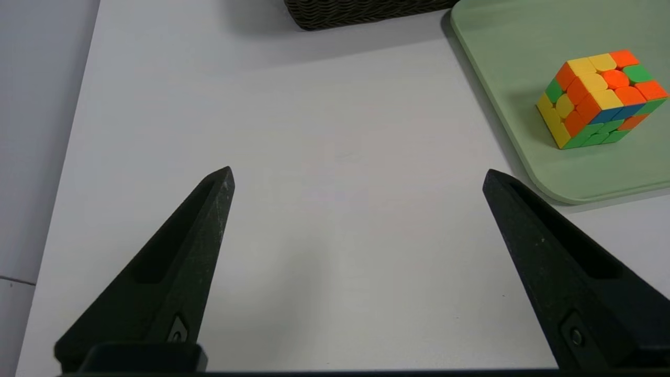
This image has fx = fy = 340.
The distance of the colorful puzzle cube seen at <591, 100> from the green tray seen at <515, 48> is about 5.2 in.
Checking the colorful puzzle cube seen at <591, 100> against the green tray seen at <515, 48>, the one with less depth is the colorful puzzle cube.
